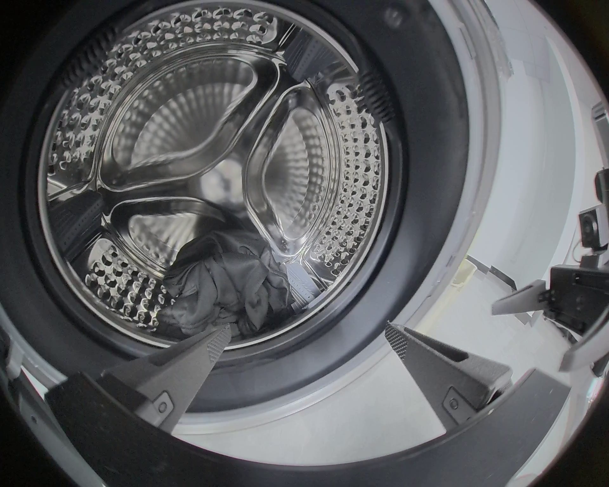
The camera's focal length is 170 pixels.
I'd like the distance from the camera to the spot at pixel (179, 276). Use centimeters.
About 20.0 cm
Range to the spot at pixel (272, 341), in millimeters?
About 178 mm
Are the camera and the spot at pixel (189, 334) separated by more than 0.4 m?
No
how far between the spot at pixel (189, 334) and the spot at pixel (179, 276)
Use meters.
About 0.085 m
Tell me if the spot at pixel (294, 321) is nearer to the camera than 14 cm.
No
